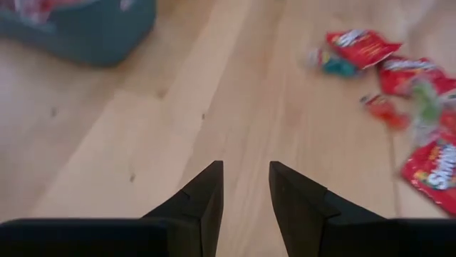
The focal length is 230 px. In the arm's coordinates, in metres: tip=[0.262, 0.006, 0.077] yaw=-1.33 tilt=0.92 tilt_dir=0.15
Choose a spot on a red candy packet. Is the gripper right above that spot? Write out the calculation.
Red candy packet: at (360, 45)
Going straight down, the gripper lands at: (229, 214)
Gap right in the image ≈ 0.157 m
Gap up in the image ≈ 0.196 m
Image right, in the arm's axes = (cos(yaw), sin(yaw)) = (cos(-1.33), sin(-1.33)) = (0.238, -0.971)
Image up, in the arm's axes = (-sin(yaw), cos(yaw)) = (0.971, 0.238)
Move = gap right × image right + gap up × image up = 0.157 × (0.238, -0.971) + 0.196 × (0.971, 0.238) = (0.228, -0.106) m
New position = tip + move = (0.262, 0.006) + (0.228, -0.106) = (0.490, -0.100) m
Length of the move = √(0.228² + (-0.106)²) = 0.251 m
Lined up (within 0.02 m)? 0.251 ≥ 0.02, so no
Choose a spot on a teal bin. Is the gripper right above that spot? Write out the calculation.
Teal bin: at (94, 29)
Going straight down, the gripper lands at: (229, 214)
Gap right in the image ≈ -0.124 m
Gap up in the image ≈ 0.137 m
Image right, in the arm's axes = (cos(yaw), sin(yaw)) = (cos(-1.33), sin(-1.33)) = (0.238, -0.971)
Image up, in the arm's axes = (-sin(yaw), cos(yaw)) = (0.971, 0.238)
Move = gap right × image right + gap up × image up = -0.124 × (0.238, -0.971) + 0.137 × (0.971, 0.238) = (0.104, 0.153) m
New position = tip + move = (0.262, 0.006) + (0.104, 0.153) = (0.366, 0.159) m
Length of the move = √(0.104² + 0.153²) = 0.185 m
Lined up (within 0.02 m)? 0.185 ≥ 0.02, so no
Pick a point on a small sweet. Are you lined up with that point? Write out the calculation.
Small sweet: at (379, 106)
Going straight down, the gripper lands at: (229, 214)
Gap right in the image ≈ 0.170 m
Gap up in the image ≈ 0.120 m
Image right, in the arm's axes = (cos(yaw), sin(yaw)) = (cos(-1.33), sin(-1.33)) = (0.238, -0.971)
Image up, in the arm's axes = (-sin(yaw), cos(yaw)) = (0.971, 0.238)
Move = gap right × image right + gap up × image up = 0.170 × (0.238, -0.971) + 0.120 × (0.971, 0.238) = (0.157, -0.137) m
New position = tip + move = (0.262, 0.006) + (0.157, -0.137) = (0.419, -0.131) m
Length of the move = √(0.157² + (-0.137)²) = 0.208 m
Lined up (within 0.02 m)? 0.208 ≥ 0.02, so no
